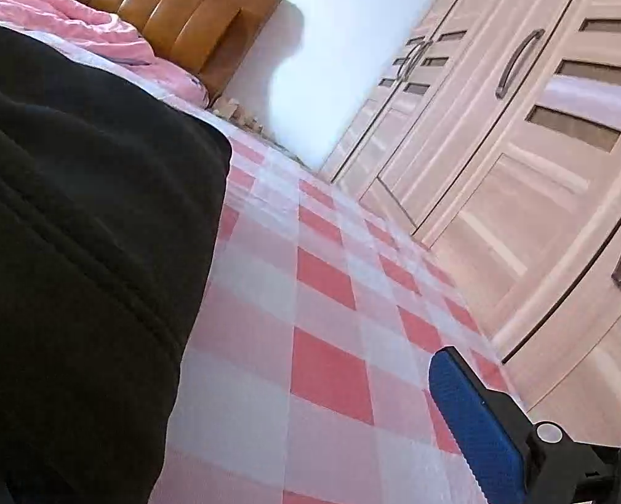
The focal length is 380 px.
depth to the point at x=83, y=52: 18.1 inches
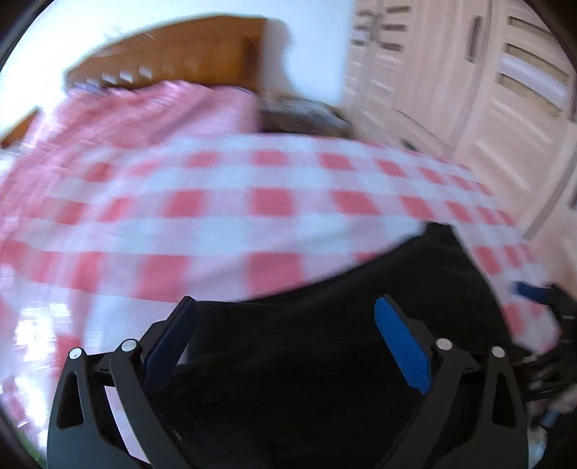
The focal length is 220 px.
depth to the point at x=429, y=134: 26.0 inches
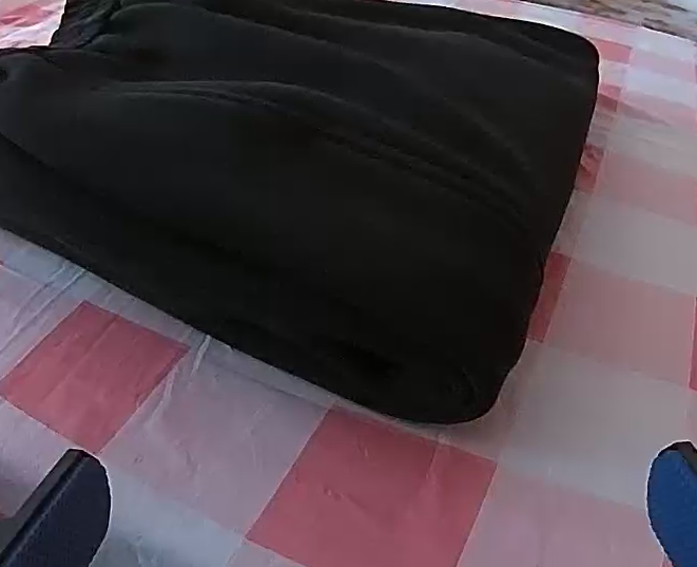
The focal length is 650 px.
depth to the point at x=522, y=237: 7.9 inches
